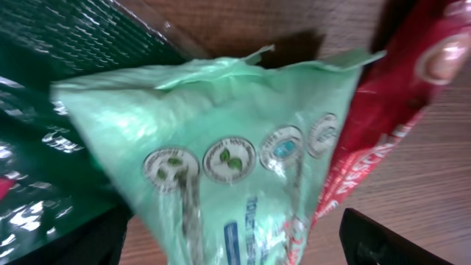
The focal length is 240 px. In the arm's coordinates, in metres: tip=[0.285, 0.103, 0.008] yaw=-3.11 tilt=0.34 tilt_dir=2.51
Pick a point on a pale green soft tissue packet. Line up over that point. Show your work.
Pale green soft tissue packet: at (210, 132)
Where the gripper would land: (232, 219)
Error right in the image ≈ -0.007 m
Error up in the image ≈ 0.041 m
Image right, in the arm's axes = (cos(yaw), sin(yaw)) = (cos(-3.11), sin(-3.11)) = (-1.000, -0.032)
Image up, in the arm's axes = (-sin(yaw), cos(yaw)) = (0.032, -1.000)
Move = error right × image right + error up × image up = -0.007 × (-1.000, -0.032) + 0.041 × (0.032, -1.000) = (0.008, -0.041) m
New position = tip + move = (0.285, 0.103) + (0.008, -0.041) = (0.293, 0.062) m
Length of the move = √(0.008² + (-0.041)²) = 0.042 m
Lined up before the move (within 0.02 m)? 0.042 ≥ 0.02, so no
